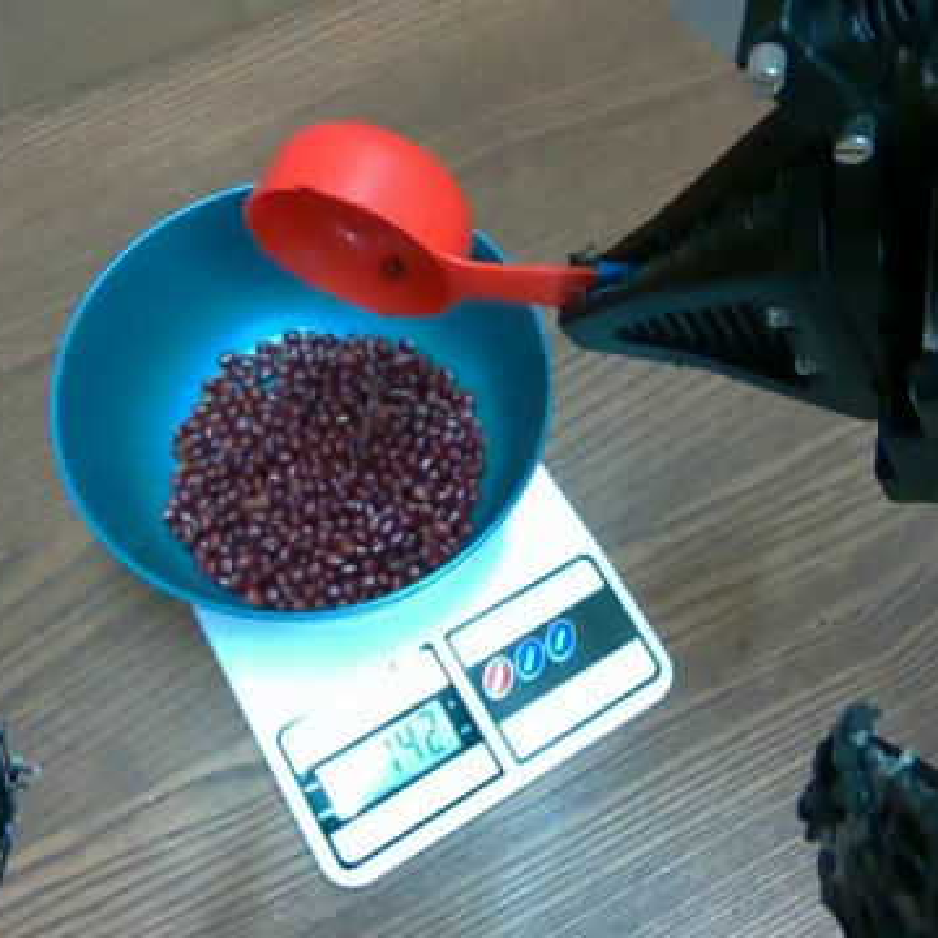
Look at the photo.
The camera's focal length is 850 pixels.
The real width of the red-brown beans is roughly 0.121 m.
